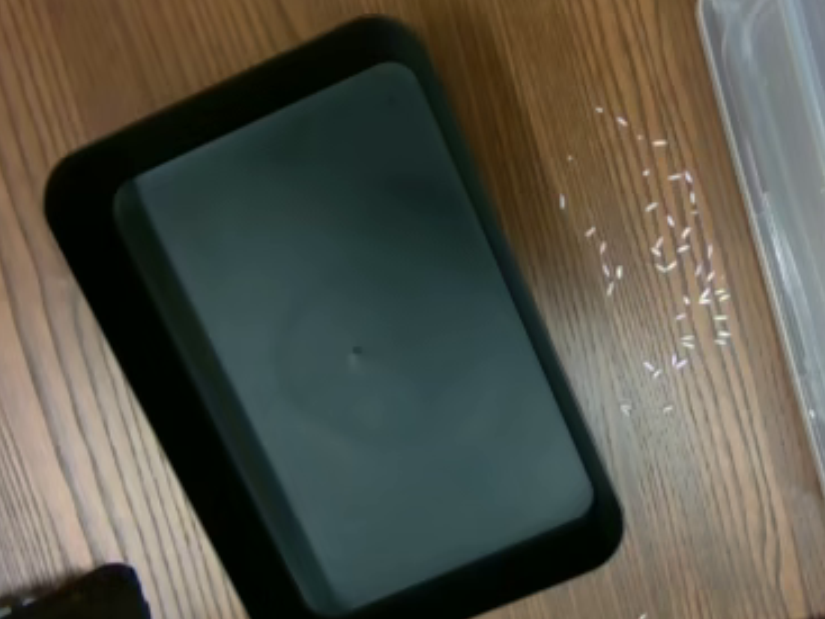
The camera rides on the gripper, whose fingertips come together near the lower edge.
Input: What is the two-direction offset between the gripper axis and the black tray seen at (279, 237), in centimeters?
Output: Shift 11.0 cm to the left and 3.8 cm down.
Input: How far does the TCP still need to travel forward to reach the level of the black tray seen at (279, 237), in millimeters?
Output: About 281 mm.
